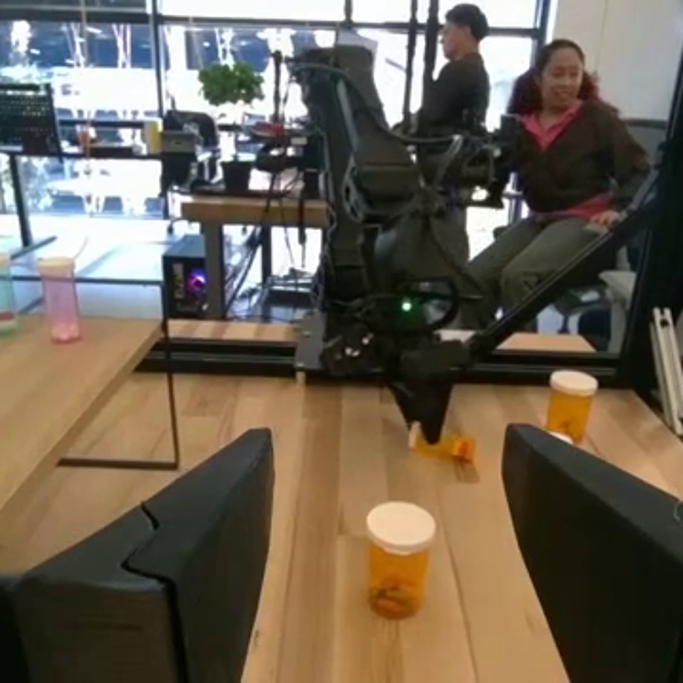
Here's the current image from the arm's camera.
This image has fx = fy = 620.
<question>How far are the pincers' tips from the white cap located at column 403, row 528 (meters)?</question>
<answer>0.315m</answer>
